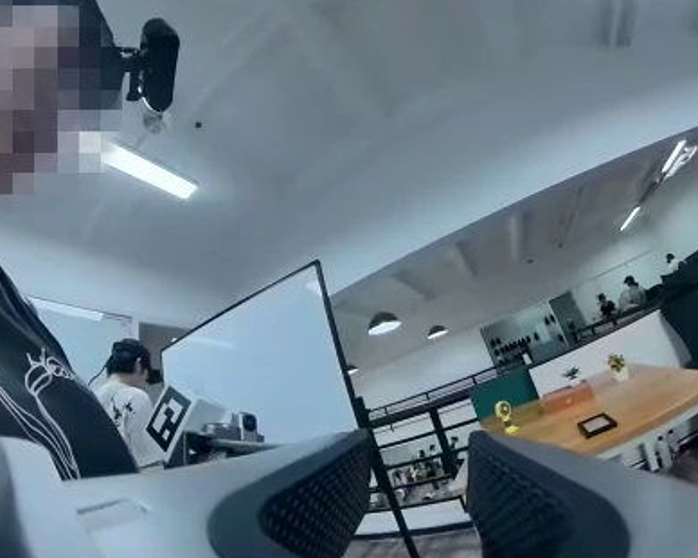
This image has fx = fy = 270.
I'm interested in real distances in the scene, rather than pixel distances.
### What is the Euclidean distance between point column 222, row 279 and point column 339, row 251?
179 centimetres

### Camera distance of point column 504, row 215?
194 centimetres

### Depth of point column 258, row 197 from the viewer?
323 centimetres

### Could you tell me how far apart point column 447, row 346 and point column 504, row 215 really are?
484 centimetres

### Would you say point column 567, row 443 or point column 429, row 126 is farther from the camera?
point column 429, row 126

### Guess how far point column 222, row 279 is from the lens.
356 centimetres

